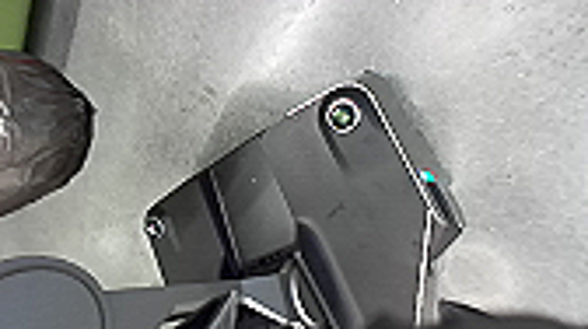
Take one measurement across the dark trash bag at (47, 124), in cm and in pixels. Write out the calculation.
Real size ≈ 20.9 cm
Edges: (47, 64), (47, 190)
Size in the image = 190 − 64 = 126 px
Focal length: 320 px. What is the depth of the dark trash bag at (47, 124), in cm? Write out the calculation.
Distance from the camera = focal length × real size ÷ size in the image = 320 × 20.9 ÷ 126 = 53.1 cm
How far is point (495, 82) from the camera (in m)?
0.661
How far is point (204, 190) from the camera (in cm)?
71.8
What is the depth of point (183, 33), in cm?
99.3
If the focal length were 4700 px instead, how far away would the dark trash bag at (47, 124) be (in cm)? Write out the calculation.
Distance from the camera = focal length × real size ÷ size in the image = 4700 × 20.9 ÷ 126 = 779.6 cm
